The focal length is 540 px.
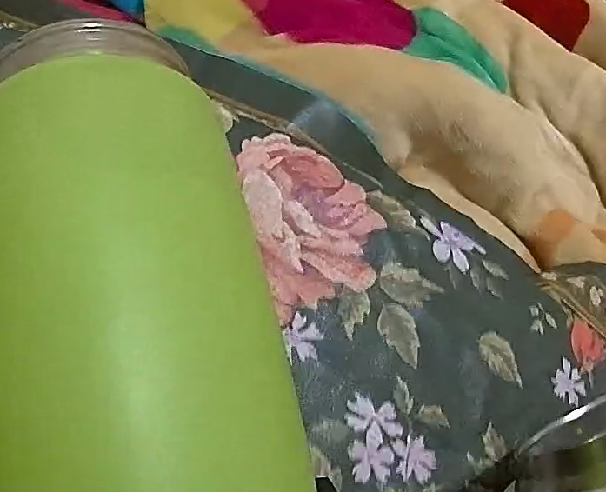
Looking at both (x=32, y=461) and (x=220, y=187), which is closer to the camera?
(x=32, y=461)

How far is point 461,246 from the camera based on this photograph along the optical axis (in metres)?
0.17

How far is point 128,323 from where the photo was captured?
0.236ft

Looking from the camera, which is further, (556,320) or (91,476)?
(556,320)

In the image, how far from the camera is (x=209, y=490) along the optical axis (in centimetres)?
6.5

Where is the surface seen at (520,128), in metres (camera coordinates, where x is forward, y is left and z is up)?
(0.360, -0.160, 0.088)

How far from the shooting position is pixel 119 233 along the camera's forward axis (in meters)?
0.08

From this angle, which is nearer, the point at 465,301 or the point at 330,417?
the point at 330,417

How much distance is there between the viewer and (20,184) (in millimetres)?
80

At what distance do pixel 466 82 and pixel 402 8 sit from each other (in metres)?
0.11

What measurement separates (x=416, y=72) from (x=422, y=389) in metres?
0.25

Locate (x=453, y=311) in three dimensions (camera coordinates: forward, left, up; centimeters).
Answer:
(15.9, -4.6, -1.8)

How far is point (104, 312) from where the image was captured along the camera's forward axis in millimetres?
72

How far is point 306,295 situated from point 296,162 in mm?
45

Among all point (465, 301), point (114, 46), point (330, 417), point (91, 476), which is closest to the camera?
point (91, 476)

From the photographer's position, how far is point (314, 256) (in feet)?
0.50

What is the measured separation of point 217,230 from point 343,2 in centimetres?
35.0

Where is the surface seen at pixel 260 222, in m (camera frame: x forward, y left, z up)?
(0.154, 0.012, 0.006)

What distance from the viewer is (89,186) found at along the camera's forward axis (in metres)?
0.08

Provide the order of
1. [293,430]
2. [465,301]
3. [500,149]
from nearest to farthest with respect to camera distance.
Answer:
[293,430], [465,301], [500,149]

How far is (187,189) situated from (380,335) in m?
0.08

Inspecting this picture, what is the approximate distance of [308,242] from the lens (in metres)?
0.15
